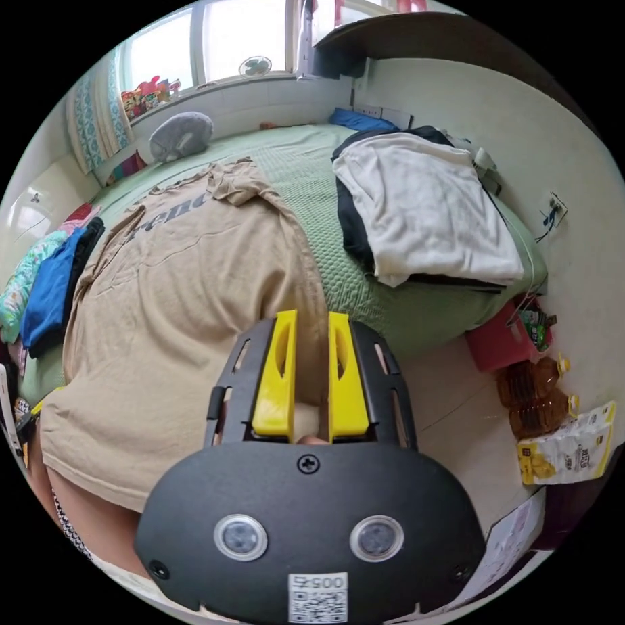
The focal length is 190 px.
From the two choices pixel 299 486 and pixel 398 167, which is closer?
pixel 299 486

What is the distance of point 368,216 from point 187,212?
348 millimetres

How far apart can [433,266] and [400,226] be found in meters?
0.05

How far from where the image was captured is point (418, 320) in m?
0.22

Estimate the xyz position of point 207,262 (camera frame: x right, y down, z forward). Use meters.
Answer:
(-0.138, -0.067, 0.222)

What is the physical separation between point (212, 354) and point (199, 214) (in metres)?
0.27

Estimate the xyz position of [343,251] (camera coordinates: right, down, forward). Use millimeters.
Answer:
(38, -75, 225)

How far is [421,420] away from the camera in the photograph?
0.54 m

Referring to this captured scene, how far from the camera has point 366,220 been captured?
0.20m

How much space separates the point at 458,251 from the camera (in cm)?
16.9

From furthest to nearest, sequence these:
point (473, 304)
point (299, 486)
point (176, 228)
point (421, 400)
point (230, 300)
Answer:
point (421, 400) → point (176, 228) → point (473, 304) → point (230, 300) → point (299, 486)

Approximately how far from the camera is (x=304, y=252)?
0.715 feet

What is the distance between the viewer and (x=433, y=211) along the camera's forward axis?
0.18m

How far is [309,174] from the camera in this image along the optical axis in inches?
13.48

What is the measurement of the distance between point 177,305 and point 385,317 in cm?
25.1

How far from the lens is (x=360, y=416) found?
2.44 inches

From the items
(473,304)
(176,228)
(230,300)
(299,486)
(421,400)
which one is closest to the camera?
(299,486)

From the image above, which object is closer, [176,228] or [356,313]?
[356,313]

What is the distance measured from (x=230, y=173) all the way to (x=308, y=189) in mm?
248

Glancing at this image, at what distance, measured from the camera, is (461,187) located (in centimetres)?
20.0

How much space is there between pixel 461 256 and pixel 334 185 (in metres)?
0.26

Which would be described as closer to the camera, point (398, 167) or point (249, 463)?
point (249, 463)

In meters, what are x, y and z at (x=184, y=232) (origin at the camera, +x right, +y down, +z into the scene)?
(-0.222, -0.140, 0.268)
